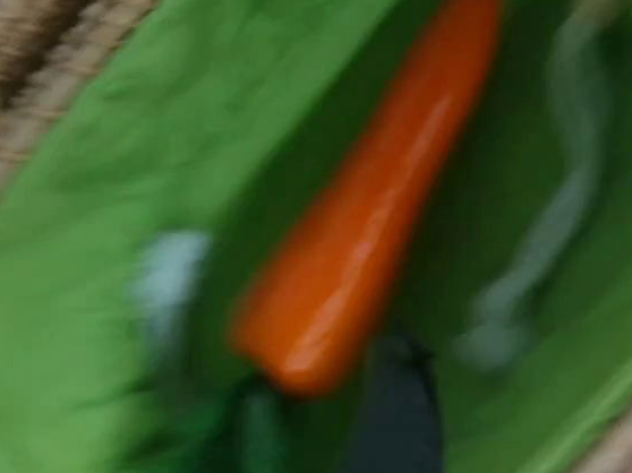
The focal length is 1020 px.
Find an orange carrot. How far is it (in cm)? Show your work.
Pixel: (316, 302)
Edges: (271, 378), (501, 10)
Span in the image = √((501 - 271)² + (378 - 10)²) = 434 px
True span ≈ 13.3 cm
Distance from the camera = focal length × true span / span in the image = 1020 × 13.3 / 434 = 31.3 cm
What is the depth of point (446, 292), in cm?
32.8
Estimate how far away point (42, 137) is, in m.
0.24
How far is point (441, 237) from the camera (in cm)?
33.1
